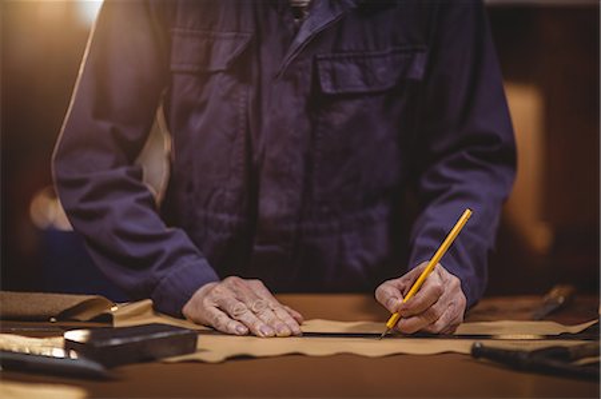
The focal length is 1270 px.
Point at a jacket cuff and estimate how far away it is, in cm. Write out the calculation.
Location: (182, 287)
Edge pixels: (155, 308), (210, 266)
Span in the image = √((210 − 155)² + (308 − 266)²) = 69 px
Real span ≈ 8.4 cm
Depth = focal length × real span / span in the image = 1270 × 8.4 / 69 = 154.6 cm
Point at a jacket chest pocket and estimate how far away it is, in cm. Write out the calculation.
Location: (209, 108)
Edge pixels: (209, 31), (209, 194)
Span in the image = 194 − 31 = 163 px
Real span ≈ 21.4 cm
Depth = focal length × real span / span in the image = 1270 × 21.4 / 163 = 166.7 cm
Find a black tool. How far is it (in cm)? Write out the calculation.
Location: (131, 343)
Edge pixels: (64, 344), (195, 340)
Span in the image = √((195 − 64)² + (344 − 340)²) = 131 px
Real span ≈ 12.7 cm
Depth = focal length × real span / span in the image = 1270 × 12.7 / 131 = 123.1 cm
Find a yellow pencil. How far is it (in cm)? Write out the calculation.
Location: (430, 267)
Edge pixels: (379, 338), (469, 210)
Span in the image = √((469 − 379)² + (338 − 210)²) = 156 px
Real span ≈ 17.2 cm
Depth = focal length × real span / span in the image = 1270 × 17.2 / 156 = 140.0 cm
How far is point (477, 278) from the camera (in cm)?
156.2
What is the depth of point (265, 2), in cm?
165.5
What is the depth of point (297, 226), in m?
1.688
